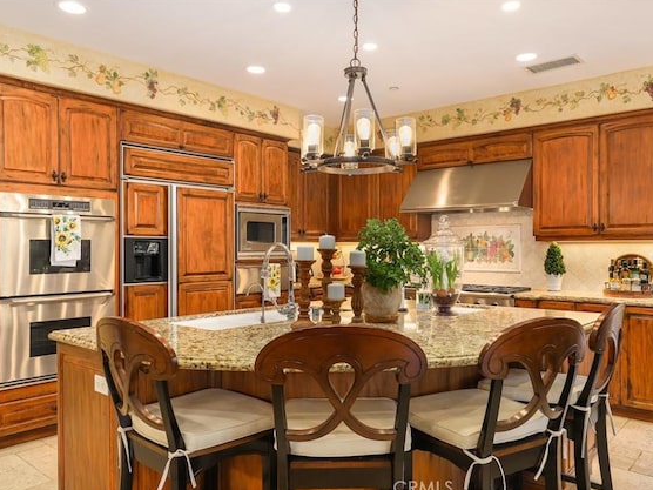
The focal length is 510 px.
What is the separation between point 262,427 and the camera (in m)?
1.76

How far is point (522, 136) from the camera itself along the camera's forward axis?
4838mm

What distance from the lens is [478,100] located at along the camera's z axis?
5.06 meters

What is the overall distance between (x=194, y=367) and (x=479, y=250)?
14.0ft

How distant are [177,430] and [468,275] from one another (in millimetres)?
4354

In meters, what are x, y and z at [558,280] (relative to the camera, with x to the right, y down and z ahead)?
(2.09, 0.32, 4.58)

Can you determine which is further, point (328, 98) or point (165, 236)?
point (328, 98)

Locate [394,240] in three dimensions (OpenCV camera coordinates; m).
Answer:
(0.31, -0.02, 2.32)

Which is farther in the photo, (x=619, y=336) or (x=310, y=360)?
(x=619, y=336)

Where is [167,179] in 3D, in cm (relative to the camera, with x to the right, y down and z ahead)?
(-132, -54, 428)

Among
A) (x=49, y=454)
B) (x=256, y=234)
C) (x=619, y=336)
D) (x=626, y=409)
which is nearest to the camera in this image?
(x=619, y=336)

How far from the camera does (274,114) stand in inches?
204

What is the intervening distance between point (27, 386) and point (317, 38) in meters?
3.07

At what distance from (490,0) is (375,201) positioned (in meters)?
3.10

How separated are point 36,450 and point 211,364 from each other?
97.1 inches

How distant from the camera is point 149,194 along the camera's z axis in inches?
164

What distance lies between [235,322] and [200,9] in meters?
1.93

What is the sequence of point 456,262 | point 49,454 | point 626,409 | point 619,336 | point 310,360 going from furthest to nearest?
point 626,409
point 49,454
point 456,262
point 619,336
point 310,360

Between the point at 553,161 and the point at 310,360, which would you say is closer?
the point at 310,360

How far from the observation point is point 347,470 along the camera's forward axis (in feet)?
5.20

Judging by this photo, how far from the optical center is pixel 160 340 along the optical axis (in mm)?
1558

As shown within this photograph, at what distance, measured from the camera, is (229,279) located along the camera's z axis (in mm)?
4707

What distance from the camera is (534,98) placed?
471 cm
